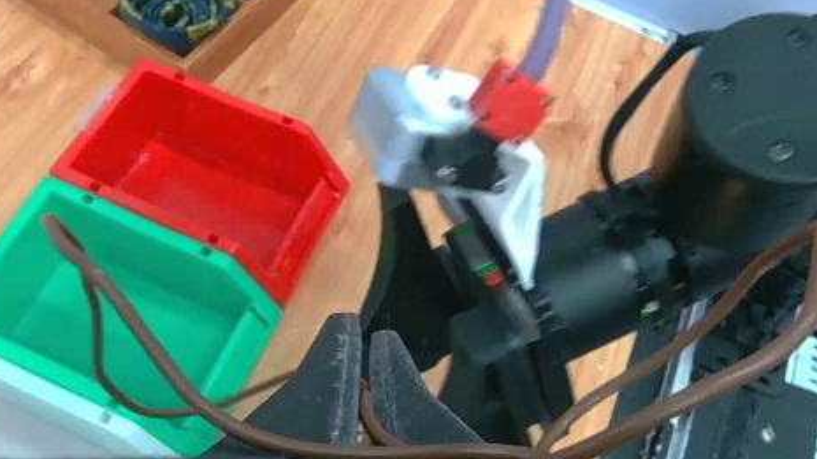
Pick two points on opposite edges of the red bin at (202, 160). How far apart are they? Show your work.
Physical span ≈ 18.0 cm
Edges: (104, 106), (322, 231)
Apparent span = sqrt((322 - 104)^2 + (231 - 106)^2) = 251 px
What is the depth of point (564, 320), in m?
0.27
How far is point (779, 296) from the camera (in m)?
0.58
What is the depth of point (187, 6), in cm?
64.9
